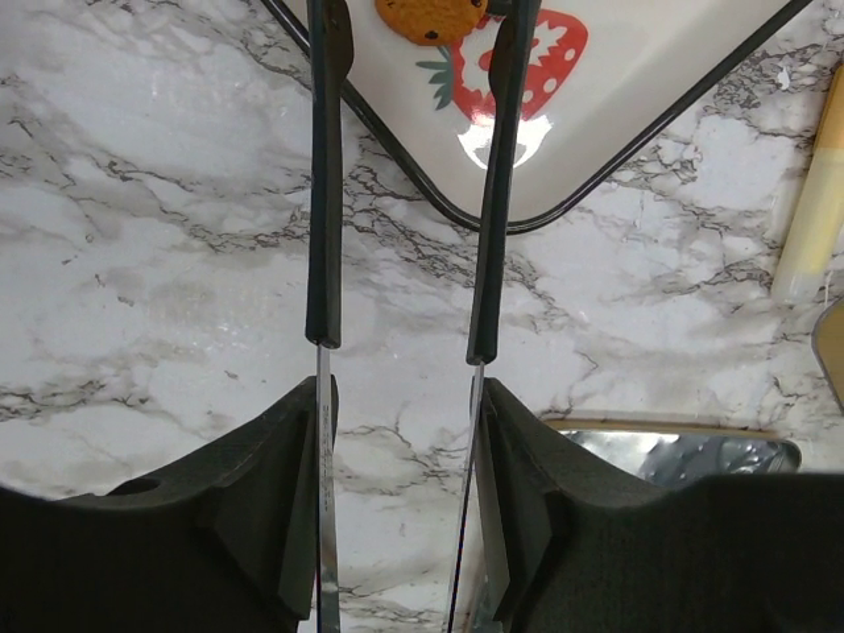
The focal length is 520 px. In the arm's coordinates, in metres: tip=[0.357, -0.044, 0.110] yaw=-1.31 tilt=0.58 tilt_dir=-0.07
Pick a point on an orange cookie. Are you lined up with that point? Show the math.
Orange cookie: pixel (429, 23)
Spot straight below the gripper: (368, 298)
Offset right in the image: about 0.024 m
Offset up in the image: about 0.109 m
Image right, in the arm's axes = (cos(yaw), sin(yaw)) = (cos(-1.31), sin(-1.31)) = (0.258, -0.966)
Image up, in the arm's axes = (-sin(yaw), cos(yaw)) = (0.966, 0.258)
Move = offset right * image right + offset up * image up = 0.024 * (0.258, -0.966) + 0.109 * (0.966, 0.258) = (0.111, 0.005) m
Target = tip + move = (0.357, -0.044) + (0.111, 0.005) = (0.468, -0.039) m
Distance to move = sqrt(0.111^2 + 0.005^2) = 0.111 m
Lined up (within 0.02 m)? 0.111 >= 0.02, so no
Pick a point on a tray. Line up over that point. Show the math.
Tray: pixel (616, 66)
Spot straight below the gripper: (368, 298)
Offset right in the image: about 0.107 m
Offset up in the image: about 0.099 m
Image right, in the arm's axes = (cos(yaw), sin(yaw)) = (cos(-1.31), sin(-1.31)) = (0.258, -0.966)
Image up, in the arm's axes = (-sin(yaw), cos(yaw)) = (0.966, 0.258)
Move = offset right * image right + offset up * image up = 0.107 * (0.258, -0.966) + 0.099 * (0.966, 0.258) = (0.123, -0.078) m
Target = tip + move = (0.357, -0.044) + (0.123, -0.078) = (0.480, -0.122) m
Distance to move = sqrt(0.123^2 + (-0.078)^2) = 0.146 m
Already lined up (within 0.02 m)? 0.146 >= 0.02, so no
